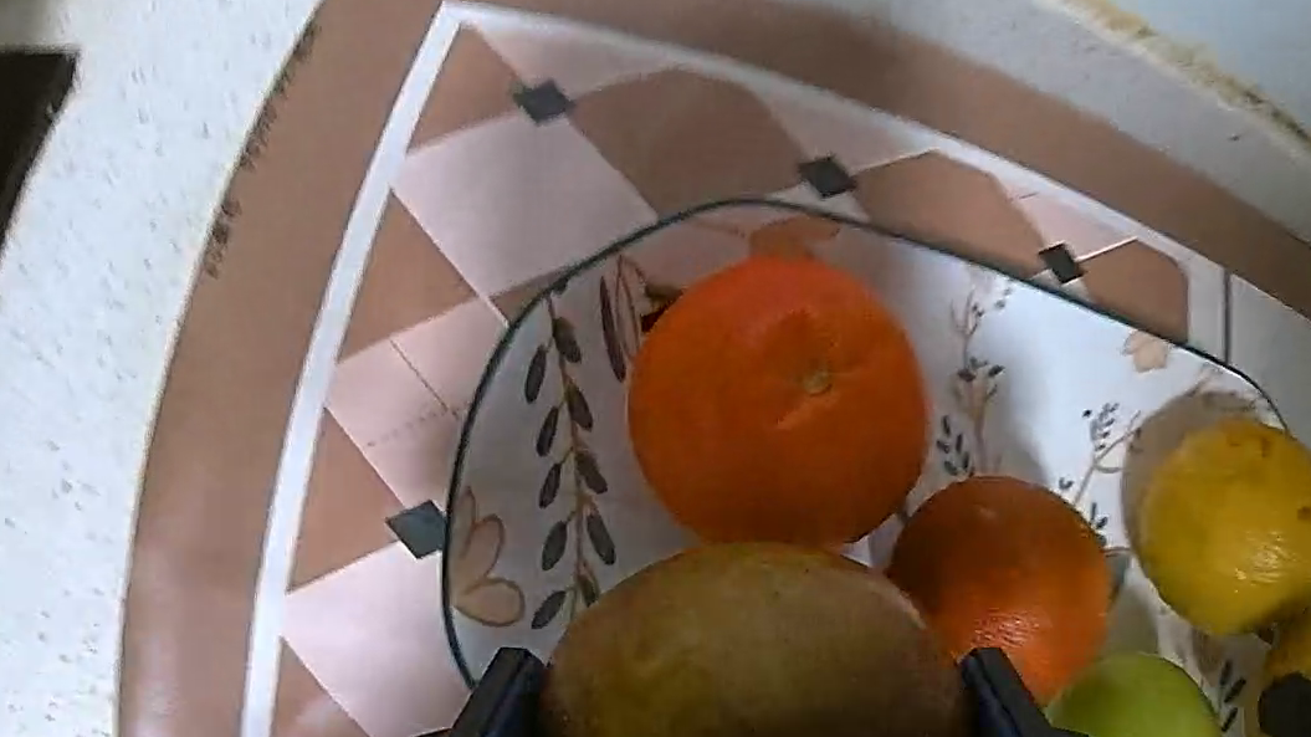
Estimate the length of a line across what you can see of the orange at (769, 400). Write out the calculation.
True span ≈ 6.0 cm
Endpoints: (629, 393), (927, 408)
Span in pixels = √((927 - 629)² + (408 - 393)²) = 298 px
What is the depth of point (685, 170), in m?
0.200
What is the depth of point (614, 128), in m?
0.196
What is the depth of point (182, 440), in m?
0.161
